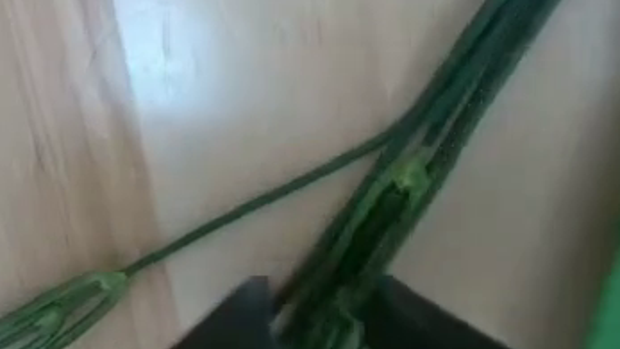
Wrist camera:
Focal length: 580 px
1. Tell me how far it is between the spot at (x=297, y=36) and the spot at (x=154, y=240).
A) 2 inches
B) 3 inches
A)
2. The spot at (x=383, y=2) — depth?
4 inches.
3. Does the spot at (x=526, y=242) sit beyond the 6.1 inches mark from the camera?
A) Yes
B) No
B)
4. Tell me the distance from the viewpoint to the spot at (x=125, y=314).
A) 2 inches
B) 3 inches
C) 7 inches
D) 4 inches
D)
